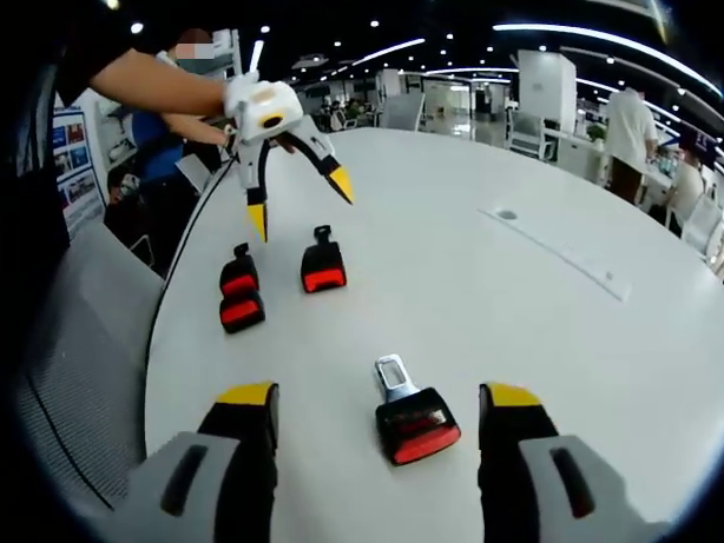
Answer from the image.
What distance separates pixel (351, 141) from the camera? roughly 45.7 in
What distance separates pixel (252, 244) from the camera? roughly 16.2 in
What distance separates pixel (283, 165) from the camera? roughly 36.6 in
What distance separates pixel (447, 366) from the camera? roughly 7.6 in
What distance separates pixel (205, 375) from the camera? roughly 8.2 in
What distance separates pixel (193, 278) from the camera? roughly 14.0 in
